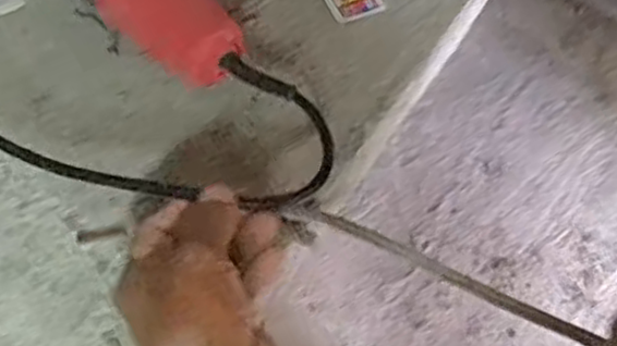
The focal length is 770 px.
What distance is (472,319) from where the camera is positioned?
1.456m

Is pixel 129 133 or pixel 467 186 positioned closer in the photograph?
pixel 129 133

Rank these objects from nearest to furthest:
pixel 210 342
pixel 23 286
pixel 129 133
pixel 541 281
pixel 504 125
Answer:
pixel 210 342, pixel 23 286, pixel 129 133, pixel 541 281, pixel 504 125

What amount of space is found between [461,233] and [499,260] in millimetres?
95

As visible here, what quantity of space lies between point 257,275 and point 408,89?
24.2 centimetres

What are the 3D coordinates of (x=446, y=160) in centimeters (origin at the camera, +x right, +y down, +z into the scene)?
(30.8, -2.8, 169.8)

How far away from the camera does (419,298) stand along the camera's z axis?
1.499m

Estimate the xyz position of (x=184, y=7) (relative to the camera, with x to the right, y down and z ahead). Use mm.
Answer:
(-87, -118, 544)

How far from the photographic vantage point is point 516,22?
1867mm

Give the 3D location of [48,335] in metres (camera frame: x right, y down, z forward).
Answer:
(-0.169, 0.106, 0.518)

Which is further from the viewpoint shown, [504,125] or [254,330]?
[504,125]

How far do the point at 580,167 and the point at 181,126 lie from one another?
50.00 inches

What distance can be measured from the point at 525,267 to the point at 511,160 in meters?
0.238

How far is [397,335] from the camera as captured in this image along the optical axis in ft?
4.862

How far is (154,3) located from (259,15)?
0.120 m

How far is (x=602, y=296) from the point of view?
60.41 inches

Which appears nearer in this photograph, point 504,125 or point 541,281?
point 541,281

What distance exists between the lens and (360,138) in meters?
0.606

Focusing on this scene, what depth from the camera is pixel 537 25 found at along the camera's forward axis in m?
1.870

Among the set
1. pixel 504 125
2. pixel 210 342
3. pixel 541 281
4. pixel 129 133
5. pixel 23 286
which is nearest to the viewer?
pixel 210 342

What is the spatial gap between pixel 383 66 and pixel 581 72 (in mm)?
1320

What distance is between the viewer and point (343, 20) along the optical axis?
2.137 feet

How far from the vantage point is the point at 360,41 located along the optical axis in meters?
0.642
